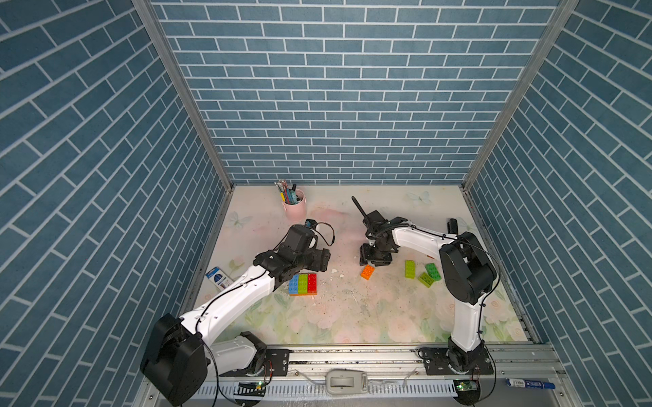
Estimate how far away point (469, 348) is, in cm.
63.0
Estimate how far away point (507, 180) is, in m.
0.982
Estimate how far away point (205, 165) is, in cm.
107.9
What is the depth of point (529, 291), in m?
0.874
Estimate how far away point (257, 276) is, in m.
0.533
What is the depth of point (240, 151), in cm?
111.4
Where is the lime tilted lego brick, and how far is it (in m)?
(424, 278), 0.910 m
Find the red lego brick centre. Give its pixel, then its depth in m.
(313, 284), 0.875 m
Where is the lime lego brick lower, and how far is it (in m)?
(410, 265), 0.951 m
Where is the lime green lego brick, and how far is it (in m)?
(303, 279), 0.885 m
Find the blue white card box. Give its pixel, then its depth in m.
(221, 280), 0.906 m
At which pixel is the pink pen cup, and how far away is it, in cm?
(296, 212), 106.4 cm
